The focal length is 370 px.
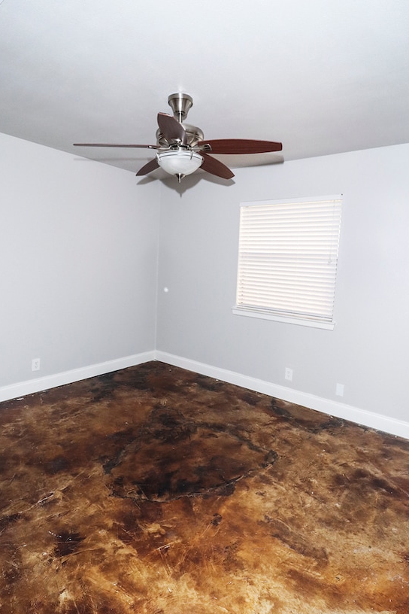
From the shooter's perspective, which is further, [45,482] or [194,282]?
[194,282]

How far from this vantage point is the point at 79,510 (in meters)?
2.12

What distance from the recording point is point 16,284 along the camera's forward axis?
3.50 m

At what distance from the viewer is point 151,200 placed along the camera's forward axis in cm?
471

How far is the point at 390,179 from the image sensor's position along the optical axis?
316cm

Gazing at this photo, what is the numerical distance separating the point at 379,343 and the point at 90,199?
329 cm

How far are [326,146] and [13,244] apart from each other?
3016mm

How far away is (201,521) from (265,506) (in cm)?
41

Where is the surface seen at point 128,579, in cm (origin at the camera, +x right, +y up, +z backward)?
(-34, -123, -170)

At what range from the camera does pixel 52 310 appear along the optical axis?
3.83 metres

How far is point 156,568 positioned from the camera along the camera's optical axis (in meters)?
1.76

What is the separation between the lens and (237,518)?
213 centimetres

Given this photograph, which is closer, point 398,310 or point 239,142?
point 239,142

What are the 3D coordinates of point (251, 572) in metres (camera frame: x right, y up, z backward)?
(0.22, -1.25, -1.77)

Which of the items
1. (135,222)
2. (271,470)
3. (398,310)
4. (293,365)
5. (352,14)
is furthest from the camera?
(135,222)

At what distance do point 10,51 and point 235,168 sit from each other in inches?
101

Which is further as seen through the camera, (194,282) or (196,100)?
(194,282)

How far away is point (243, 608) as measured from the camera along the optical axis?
1600mm

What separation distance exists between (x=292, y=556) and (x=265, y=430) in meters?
1.37

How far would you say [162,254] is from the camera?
4.87m

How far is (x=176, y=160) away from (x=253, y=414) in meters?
2.45

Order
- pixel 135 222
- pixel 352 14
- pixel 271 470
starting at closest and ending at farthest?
pixel 352 14 → pixel 271 470 → pixel 135 222

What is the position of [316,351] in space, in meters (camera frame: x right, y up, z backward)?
(1.12, -0.43, -3.70)
